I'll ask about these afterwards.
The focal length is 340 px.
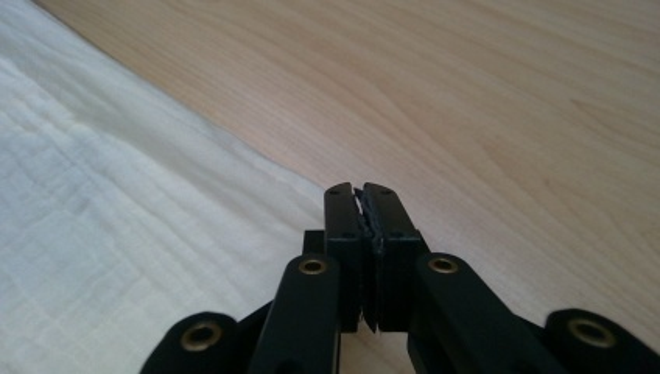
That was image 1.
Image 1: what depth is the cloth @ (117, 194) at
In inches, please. 5.9 in
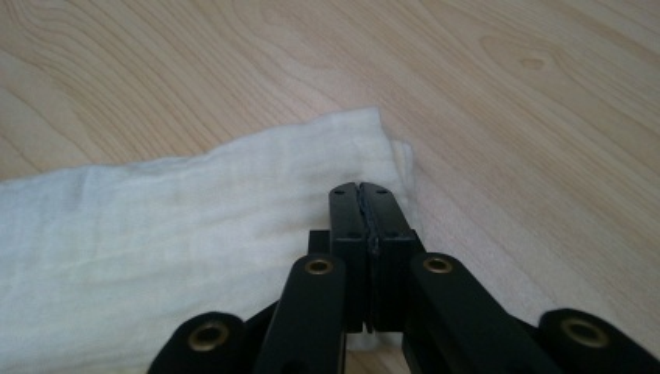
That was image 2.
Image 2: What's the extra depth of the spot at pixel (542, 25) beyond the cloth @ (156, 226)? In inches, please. 2.0 in
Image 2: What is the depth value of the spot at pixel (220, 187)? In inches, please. 4.7 in
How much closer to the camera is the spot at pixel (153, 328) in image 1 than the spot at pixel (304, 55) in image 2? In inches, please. 1.0 in
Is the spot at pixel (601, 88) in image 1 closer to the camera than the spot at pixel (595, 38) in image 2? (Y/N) N
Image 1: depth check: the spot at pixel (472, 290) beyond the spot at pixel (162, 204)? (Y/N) N
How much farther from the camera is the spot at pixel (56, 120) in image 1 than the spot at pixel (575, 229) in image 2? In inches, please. 2.3 in
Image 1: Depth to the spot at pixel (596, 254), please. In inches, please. 5.4 in
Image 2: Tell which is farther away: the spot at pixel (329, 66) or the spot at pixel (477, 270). the spot at pixel (329, 66)
